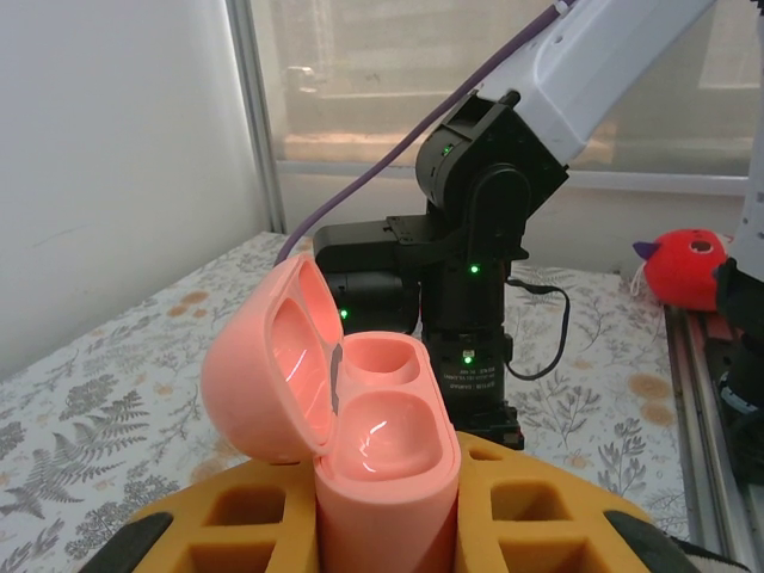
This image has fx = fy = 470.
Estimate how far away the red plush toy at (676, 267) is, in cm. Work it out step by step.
Real span ~ 9.4 cm
Endpoints: (669, 303), (685, 229)
Apparent span = sqrt((685 - 669)**2 + (303 - 229)**2) = 76 px
Distance from the camera = focal length * real span / apparent span = 470 * 9.4 / 76 = 58.1 cm
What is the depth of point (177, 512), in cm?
6.6
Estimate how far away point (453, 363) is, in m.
0.302
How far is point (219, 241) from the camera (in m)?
0.888
